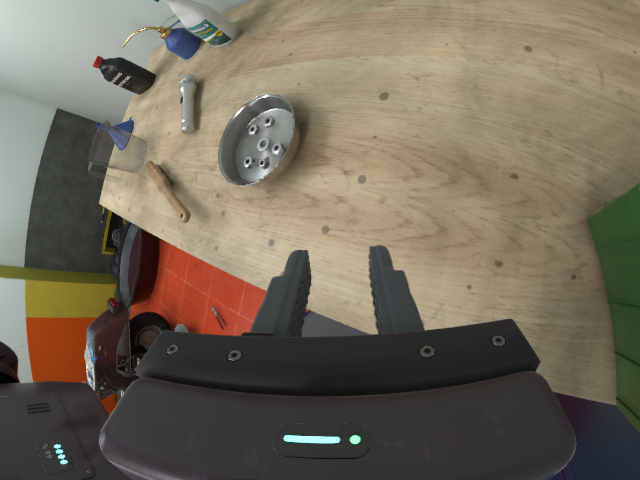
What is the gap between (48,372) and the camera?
1778 millimetres

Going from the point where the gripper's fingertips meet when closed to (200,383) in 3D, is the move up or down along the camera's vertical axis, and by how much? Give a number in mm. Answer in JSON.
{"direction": "down", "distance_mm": 23}

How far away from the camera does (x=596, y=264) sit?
0.660ft

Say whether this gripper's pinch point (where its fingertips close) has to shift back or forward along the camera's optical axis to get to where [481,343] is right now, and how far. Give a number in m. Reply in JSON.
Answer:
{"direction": "back", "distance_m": 0.100}

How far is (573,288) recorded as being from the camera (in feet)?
0.700

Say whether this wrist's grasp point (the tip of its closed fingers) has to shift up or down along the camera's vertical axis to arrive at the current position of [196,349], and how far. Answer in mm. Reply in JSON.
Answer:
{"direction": "down", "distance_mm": 18}

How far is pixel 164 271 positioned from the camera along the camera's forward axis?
6.783 feet

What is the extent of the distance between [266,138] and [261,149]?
19 millimetres

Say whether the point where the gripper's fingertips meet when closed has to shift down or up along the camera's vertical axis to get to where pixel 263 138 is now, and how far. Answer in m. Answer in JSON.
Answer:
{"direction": "up", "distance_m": 0.170}

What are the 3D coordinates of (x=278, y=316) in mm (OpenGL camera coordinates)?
(-16, -29, -105)

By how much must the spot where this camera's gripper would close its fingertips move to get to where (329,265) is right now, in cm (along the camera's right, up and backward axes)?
(0.1, -1.9, -19.4)

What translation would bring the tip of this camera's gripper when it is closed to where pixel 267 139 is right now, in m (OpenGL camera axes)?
(-0.091, 0.167, -0.249)

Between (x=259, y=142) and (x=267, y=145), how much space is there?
0.020 m

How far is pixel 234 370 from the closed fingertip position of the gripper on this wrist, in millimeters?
105

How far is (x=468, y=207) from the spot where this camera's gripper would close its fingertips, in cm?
19.9

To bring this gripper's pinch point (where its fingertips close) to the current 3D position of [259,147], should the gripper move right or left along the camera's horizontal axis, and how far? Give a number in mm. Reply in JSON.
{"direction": "left", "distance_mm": 105}

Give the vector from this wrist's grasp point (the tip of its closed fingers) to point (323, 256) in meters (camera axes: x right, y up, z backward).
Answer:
(-0.007, -0.008, -0.199)

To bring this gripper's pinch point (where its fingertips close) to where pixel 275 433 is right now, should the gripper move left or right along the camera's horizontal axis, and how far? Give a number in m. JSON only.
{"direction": "left", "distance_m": 0.020}

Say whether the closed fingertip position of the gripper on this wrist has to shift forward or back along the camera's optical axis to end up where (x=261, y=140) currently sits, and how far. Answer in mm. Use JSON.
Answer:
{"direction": "forward", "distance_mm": 255}
